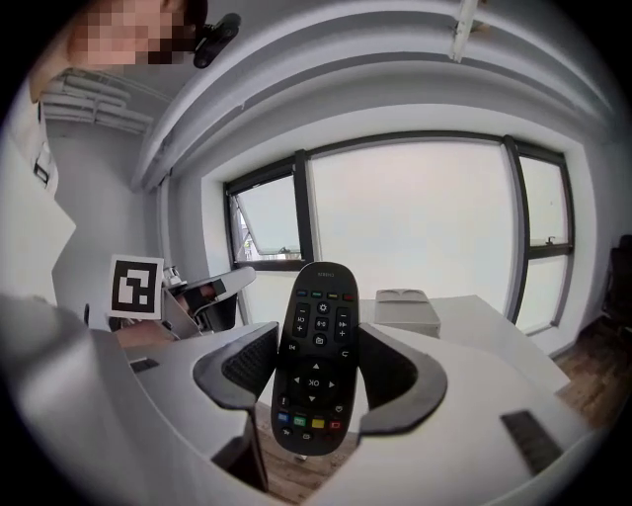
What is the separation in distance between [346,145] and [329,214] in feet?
1.71

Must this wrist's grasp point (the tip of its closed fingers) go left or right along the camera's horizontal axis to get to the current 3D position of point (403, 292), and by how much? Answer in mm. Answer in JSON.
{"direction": "right", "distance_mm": 359}

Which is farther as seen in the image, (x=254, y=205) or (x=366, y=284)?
(x=254, y=205)

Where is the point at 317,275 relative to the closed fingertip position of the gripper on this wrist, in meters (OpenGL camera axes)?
(0.007, 0.035, -0.010)

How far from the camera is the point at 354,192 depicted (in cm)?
99.6

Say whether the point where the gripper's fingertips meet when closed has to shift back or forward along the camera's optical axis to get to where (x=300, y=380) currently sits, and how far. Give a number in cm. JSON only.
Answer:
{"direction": "back", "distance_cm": 2.4}

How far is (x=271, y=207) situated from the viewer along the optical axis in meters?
1.37

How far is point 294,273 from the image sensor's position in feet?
4.12

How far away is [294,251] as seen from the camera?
151.5cm

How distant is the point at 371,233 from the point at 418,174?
52.2cm

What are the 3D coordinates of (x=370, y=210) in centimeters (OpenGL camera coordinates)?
(36.4, 28.9, -97.0)

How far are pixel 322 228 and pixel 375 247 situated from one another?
41.3 centimetres

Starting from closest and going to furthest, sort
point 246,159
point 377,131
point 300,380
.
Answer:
point 300,380 → point 377,131 → point 246,159

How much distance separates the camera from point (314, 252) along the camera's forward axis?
3.579ft

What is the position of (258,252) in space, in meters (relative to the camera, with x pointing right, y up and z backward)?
(-0.721, -0.005, -1.734)

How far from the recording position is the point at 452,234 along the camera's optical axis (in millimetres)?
786

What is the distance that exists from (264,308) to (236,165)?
1403mm

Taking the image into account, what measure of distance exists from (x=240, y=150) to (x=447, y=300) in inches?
61.77

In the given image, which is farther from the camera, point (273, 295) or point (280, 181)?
point (273, 295)

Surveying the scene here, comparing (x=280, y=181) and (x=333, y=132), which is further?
(x=280, y=181)

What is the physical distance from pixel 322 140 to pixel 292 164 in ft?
0.97

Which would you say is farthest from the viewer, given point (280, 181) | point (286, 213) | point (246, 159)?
point (286, 213)

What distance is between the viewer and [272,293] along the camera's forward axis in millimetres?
1400

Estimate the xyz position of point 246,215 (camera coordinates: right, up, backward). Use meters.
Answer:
(-0.792, 0.402, -1.539)

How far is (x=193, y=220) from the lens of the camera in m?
1.23

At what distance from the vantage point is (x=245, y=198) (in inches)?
56.27

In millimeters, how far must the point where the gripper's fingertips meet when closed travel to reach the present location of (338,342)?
26
